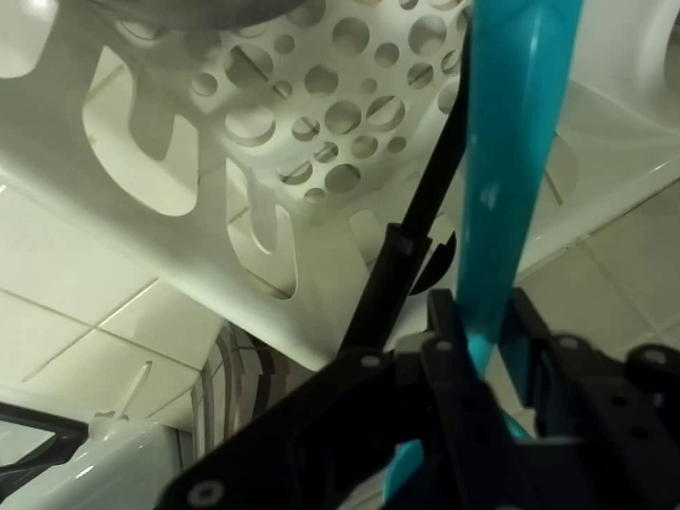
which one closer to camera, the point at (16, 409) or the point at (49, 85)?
point at (49, 85)
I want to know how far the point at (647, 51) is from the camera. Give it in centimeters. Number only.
22.1
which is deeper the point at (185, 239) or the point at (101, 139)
point at (101, 139)
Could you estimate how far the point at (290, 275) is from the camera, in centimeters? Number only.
32.3
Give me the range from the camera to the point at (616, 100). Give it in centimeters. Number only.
26.8
